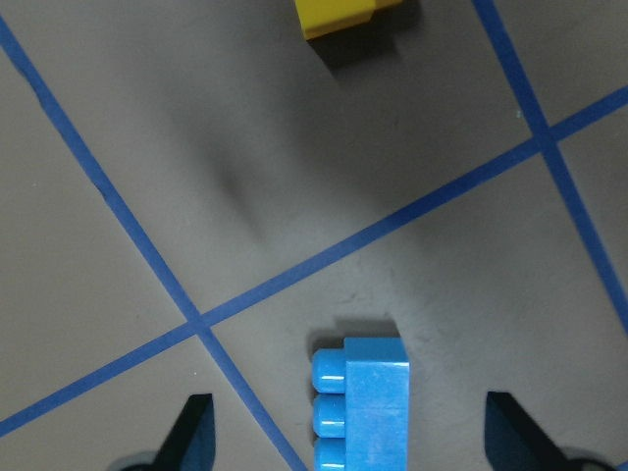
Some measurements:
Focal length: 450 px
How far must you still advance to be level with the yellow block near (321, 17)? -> 7.8 centimetres
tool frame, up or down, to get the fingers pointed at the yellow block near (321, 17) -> up
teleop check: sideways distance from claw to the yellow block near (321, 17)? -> 1.0 centimetres to the left
